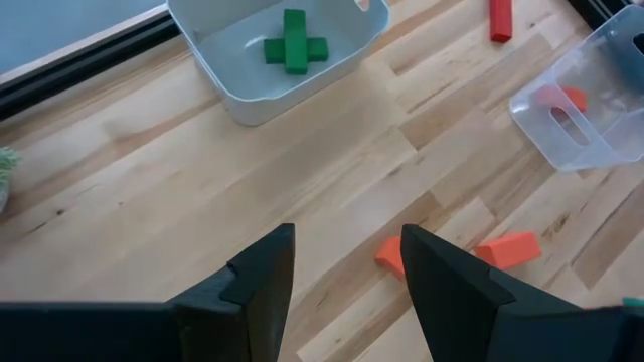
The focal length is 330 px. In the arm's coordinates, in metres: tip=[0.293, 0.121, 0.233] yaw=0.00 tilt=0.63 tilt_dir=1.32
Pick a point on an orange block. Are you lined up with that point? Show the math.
Orange block: pixel (510, 250)
Going straight down, the gripper lands at: (293, 261)
Offset right in the picture ~ 0.238 m
Offset up in the picture ~ 0.010 m
Picture right, in the arm's axes = (cos(yaw), sin(yaw)) = (cos(0.00), sin(0.00)) = (1.000, 0.000)
Picture up, in the arm's axes = (-sin(yaw), cos(yaw)) = (0.000, 1.000)
Move = offset right * picture right + offset up * picture up = 0.238 * (1.000, 0.000) + 0.010 * (0.000, 1.000) = (0.238, 0.010) m
Goal = tip + move = (0.293, 0.121) + (0.238, 0.010) = (0.531, 0.131) m
Distance to move = sqrt(0.238**2 + 0.010**2) = 0.238 m
Lined up (within 0.02 m)? 0.238 >= 0.02, so no
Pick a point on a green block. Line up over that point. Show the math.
Green block: pixel (296, 60)
Going straight down, the gripper lands at: (293, 261)
Offset right in the picture ~ -0.004 m
Offset up in the picture ~ 0.217 m
Picture right, in the arm's axes = (cos(yaw), sin(yaw)) = (cos(0.00), sin(0.00)) = (1.000, 0.000)
Picture up, in the arm's axes = (-sin(yaw), cos(yaw)) = (0.000, 1.000)
Move = offset right * picture right + offset up * picture up = -0.004 * (1.000, 0.000) + 0.217 * (0.000, 1.000) = (-0.004, 0.217) m
Goal = tip + move = (0.293, 0.121) + (-0.004, 0.217) = (0.289, 0.338) m
Distance to move = sqrt((-0.004)**2 + 0.217**2) = 0.217 m
Lined up already (within 0.02 m)? 0.217 >= 0.02, so no
